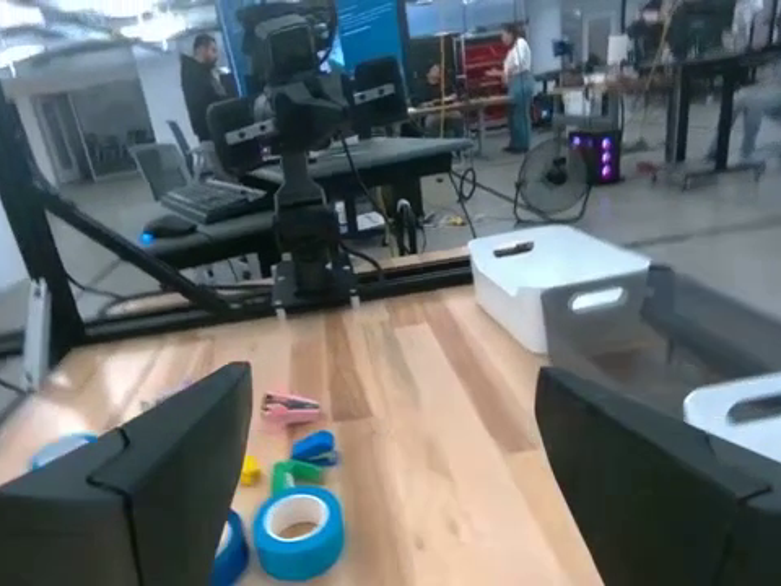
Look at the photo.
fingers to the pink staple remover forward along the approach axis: 33.6 cm
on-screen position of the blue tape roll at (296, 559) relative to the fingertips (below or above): Below
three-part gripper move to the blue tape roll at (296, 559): 4.2 cm left, 21.6 cm down and 15.7 cm forward
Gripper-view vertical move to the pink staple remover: Down
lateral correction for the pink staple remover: Left
